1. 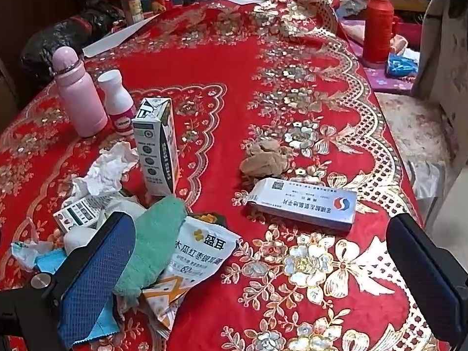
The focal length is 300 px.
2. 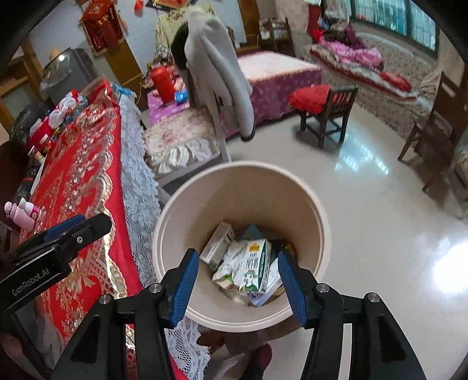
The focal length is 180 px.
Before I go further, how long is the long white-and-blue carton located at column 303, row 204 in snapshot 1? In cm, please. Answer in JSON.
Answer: {"value_cm": 12}
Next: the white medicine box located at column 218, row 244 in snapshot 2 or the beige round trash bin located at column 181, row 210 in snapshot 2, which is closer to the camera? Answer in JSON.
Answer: {"value": "beige round trash bin"}
